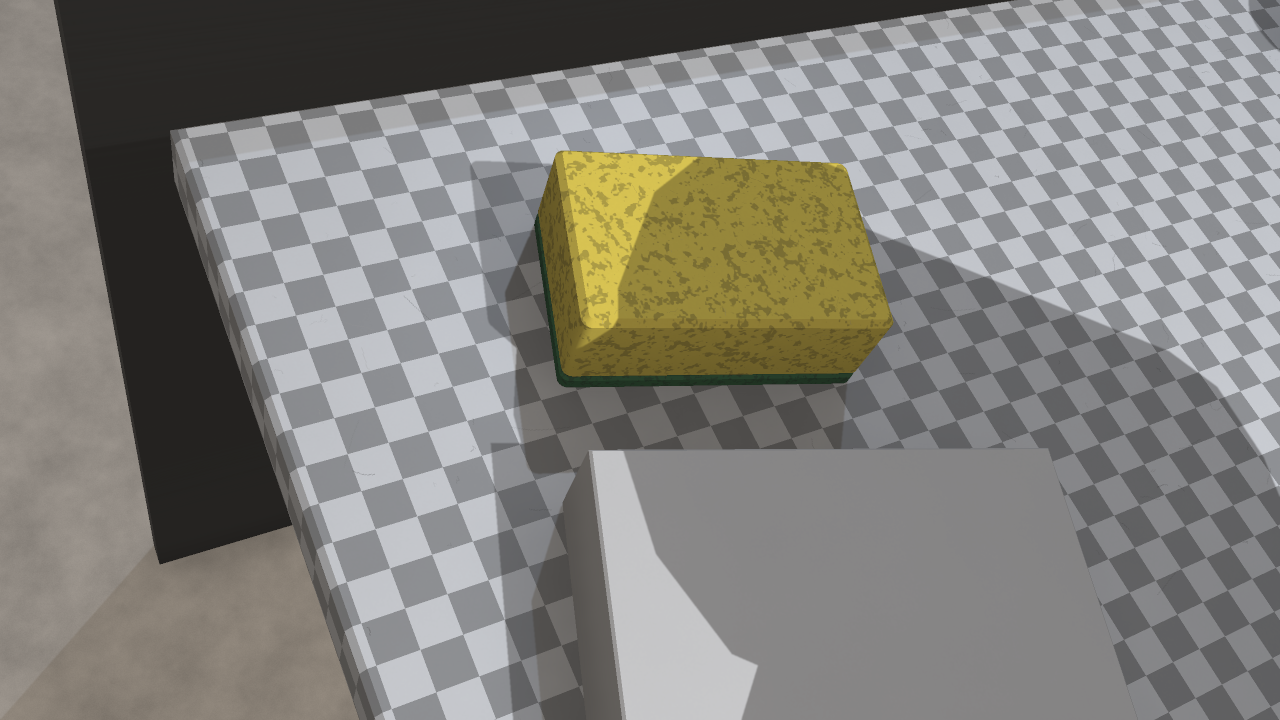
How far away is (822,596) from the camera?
1.063 ft

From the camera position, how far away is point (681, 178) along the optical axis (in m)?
0.39

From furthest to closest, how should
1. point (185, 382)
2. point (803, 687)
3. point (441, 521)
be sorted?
point (185, 382)
point (441, 521)
point (803, 687)

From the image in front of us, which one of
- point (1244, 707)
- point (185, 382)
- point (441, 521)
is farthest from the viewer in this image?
point (185, 382)

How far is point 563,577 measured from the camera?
34.7 centimetres

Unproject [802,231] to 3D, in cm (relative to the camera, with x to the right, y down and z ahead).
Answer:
(5.2, -4.1, 38.7)

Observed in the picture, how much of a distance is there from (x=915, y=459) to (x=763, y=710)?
3.62 inches

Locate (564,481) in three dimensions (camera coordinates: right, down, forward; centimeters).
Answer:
(-2.2, 3.6, 36.2)

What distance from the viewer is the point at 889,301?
43.2cm

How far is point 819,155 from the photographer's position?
461 millimetres

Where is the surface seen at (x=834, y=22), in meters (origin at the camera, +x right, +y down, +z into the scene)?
(0.132, -0.228, 0.825)

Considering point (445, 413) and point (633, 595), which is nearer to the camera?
point (633, 595)

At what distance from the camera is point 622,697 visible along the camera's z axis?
296 mm

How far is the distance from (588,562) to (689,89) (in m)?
0.21

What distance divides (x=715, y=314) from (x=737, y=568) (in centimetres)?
7.9

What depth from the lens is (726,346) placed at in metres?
0.37

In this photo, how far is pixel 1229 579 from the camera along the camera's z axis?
1.338ft

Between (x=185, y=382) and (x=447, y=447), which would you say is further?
(x=185, y=382)

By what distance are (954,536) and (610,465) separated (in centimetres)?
10.1

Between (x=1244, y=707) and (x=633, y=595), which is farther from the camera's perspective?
(x=1244, y=707)

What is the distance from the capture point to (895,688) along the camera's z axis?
316 mm

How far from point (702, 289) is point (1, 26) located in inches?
51.01

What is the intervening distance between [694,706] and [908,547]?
8.0 centimetres
